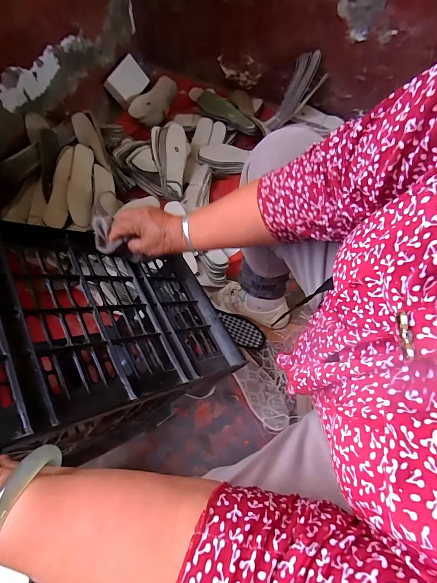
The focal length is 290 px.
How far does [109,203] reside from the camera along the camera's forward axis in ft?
2.671

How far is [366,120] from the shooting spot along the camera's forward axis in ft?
0.868

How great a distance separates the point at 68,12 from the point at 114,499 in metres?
1.211

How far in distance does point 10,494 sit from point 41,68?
3.468 ft

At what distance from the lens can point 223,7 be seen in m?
0.986

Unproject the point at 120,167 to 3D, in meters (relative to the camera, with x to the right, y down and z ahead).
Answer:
(-0.298, -0.372, 0.885)

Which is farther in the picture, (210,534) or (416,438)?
(210,534)

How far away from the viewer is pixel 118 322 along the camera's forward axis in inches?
15.35

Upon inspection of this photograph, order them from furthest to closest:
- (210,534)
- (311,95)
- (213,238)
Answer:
(311,95)
(213,238)
(210,534)

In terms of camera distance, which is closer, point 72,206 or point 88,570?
point 88,570

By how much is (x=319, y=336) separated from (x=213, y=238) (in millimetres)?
189

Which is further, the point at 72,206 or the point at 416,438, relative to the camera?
the point at 72,206

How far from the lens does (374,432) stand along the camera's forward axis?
18.6cm

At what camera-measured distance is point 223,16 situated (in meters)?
1.009

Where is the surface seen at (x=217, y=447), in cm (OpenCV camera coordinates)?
(-0.4, 36.7, 66.7)

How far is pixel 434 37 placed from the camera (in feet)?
2.747

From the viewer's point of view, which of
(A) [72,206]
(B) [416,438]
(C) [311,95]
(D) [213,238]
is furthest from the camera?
(C) [311,95]

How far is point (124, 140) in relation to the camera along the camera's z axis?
91.5 centimetres

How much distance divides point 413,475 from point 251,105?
1.259 meters

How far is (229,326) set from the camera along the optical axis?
78.1 cm

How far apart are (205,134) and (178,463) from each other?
0.996 meters

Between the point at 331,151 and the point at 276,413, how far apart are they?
1.918 feet

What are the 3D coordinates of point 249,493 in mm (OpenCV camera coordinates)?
(23, 152, 213)
